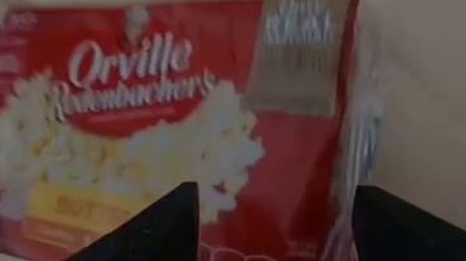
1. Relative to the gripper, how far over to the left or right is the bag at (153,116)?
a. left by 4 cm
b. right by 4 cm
a
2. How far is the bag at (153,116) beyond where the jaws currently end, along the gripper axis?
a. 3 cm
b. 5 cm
b
